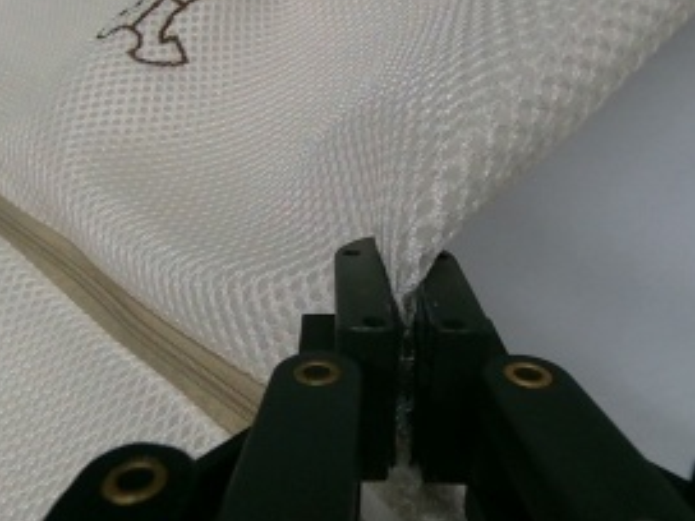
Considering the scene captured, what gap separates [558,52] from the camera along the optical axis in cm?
11.2

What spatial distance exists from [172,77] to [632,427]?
202mm

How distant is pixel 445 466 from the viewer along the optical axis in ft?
0.27

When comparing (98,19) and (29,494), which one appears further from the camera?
(98,19)

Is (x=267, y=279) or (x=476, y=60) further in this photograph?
(x=267, y=279)

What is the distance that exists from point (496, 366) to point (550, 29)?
8.0 cm

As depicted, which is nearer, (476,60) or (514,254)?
(476,60)

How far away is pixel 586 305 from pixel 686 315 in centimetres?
2.7

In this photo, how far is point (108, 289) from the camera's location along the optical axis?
0.624ft

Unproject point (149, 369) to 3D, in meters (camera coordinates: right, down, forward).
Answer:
(-0.062, 0.034, 0.174)

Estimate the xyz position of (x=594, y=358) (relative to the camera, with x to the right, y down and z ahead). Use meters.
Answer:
(0.071, 0.028, 0.160)

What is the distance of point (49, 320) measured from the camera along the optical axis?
190 mm

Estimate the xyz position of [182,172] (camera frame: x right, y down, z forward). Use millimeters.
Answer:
(-60, -32, 203)

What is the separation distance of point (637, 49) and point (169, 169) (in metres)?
0.15

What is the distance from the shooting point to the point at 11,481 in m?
0.15

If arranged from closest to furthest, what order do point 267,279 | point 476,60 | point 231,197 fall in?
point 476,60 < point 267,279 < point 231,197

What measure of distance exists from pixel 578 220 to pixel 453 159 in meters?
0.09

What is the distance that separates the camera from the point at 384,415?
8.1cm

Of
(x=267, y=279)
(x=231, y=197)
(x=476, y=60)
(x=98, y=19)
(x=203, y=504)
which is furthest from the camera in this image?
(x=98, y=19)

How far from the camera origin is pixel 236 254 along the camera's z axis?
17.2 centimetres

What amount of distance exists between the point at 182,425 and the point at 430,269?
0.320 ft

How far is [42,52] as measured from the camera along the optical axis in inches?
10.22

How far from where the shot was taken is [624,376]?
15.7 cm
